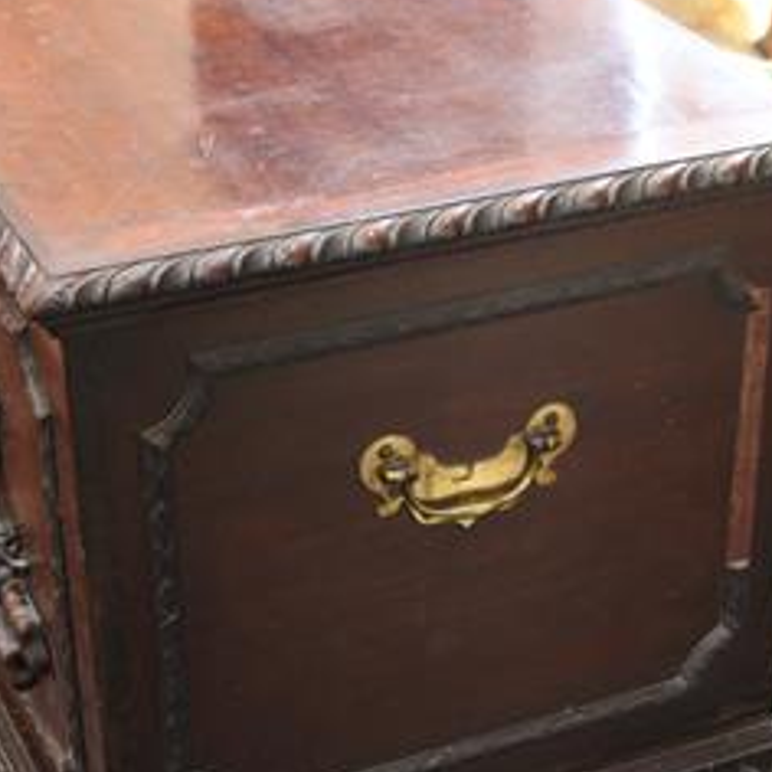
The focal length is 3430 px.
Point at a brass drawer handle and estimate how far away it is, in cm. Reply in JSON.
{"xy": [466, 479], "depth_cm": 226.7}
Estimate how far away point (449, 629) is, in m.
2.33
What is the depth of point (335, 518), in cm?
224.0
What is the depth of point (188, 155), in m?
2.23
